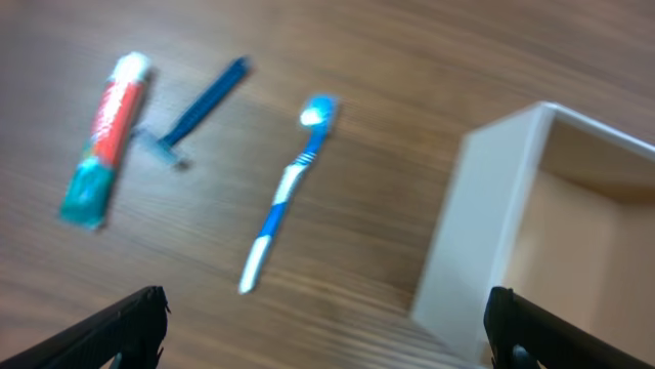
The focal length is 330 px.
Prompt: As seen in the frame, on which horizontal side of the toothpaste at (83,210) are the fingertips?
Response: Right

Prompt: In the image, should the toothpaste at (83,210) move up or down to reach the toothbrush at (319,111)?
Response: Up

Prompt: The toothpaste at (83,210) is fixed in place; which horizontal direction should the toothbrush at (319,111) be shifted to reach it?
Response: Left

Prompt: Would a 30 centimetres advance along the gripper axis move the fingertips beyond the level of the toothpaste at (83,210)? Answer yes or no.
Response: Yes

